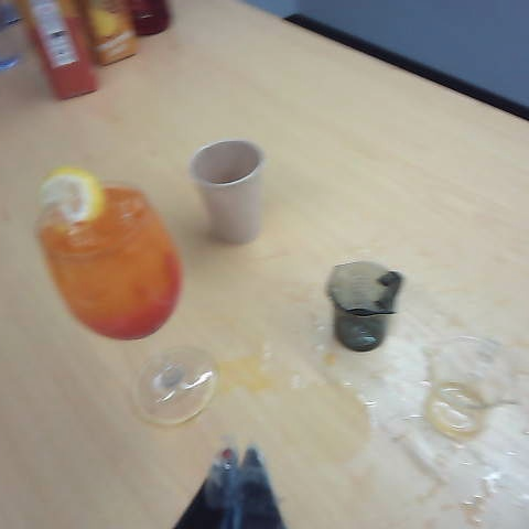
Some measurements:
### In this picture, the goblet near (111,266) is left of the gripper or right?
left

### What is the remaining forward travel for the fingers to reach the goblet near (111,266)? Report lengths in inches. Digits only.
7.0

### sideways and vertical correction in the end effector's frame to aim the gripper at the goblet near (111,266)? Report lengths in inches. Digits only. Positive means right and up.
(-3.7, -2.7)

